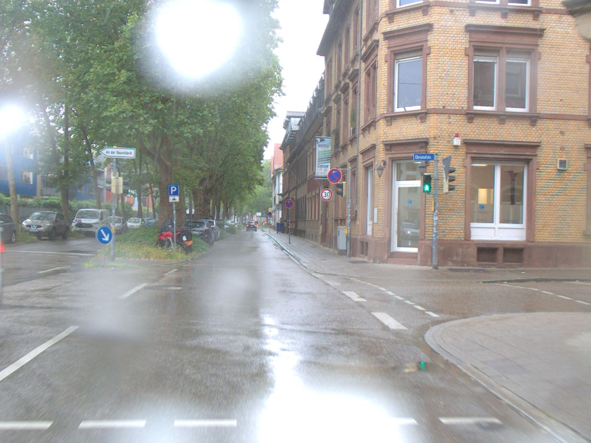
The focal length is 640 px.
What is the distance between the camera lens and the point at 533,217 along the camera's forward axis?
21.6 m

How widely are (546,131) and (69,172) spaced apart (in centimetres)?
3057

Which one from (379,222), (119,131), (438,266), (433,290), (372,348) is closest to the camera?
(372,348)

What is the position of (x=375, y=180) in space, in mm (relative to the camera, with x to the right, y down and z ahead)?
(2857, -1394, 23127)

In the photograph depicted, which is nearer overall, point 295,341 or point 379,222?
point 295,341

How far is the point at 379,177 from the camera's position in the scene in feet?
73.6

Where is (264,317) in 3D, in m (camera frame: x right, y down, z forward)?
(-0.47, 1.39, 9.76)

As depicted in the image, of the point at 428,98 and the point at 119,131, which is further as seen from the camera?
the point at 119,131

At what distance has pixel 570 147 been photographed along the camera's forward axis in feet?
71.4

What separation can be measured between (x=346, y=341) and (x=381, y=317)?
212cm

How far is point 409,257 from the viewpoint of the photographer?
21794 mm

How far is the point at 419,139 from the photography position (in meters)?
21.2

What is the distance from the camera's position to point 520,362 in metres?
6.98

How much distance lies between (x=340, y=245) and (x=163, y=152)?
10.6 m

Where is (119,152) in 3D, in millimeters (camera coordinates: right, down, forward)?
(-6491, -2428, 23537)

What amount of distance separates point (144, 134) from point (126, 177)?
4393 mm

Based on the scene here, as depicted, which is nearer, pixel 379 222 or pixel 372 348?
pixel 372 348

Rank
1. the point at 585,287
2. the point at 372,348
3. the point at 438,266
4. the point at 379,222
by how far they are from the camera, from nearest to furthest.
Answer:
the point at 372,348, the point at 585,287, the point at 438,266, the point at 379,222

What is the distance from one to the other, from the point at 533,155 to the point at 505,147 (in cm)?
123

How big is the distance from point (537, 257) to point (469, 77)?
6.08 m

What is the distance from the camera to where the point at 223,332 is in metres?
8.41

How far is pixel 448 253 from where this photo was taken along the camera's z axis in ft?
69.2

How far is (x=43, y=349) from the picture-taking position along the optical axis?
7148 millimetres
